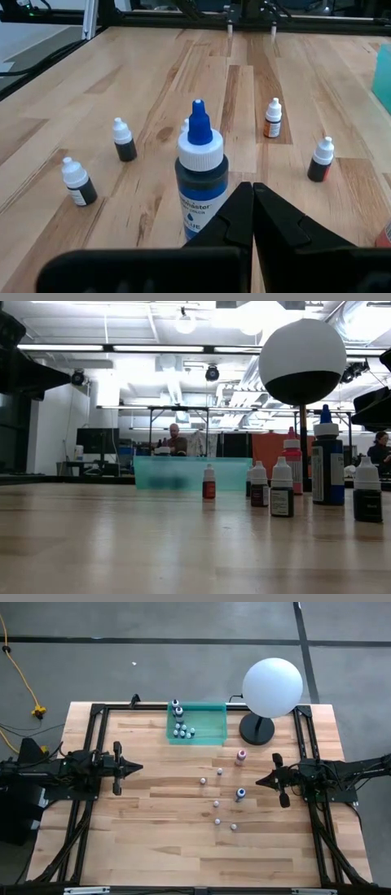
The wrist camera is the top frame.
[request] Exercise: find the lateral displacement from the fingertips to the blue bottle at x=200, y=179.
A: 2.8 centimetres to the left
B: 2.8 centimetres to the right
[reply] A
[request] From the fingertips, how far forward (along the gripper axis) is the blue bottle at x=200, y=179?
A: 7.2 centimetres
B: 4.6 centimetres
[reply] B
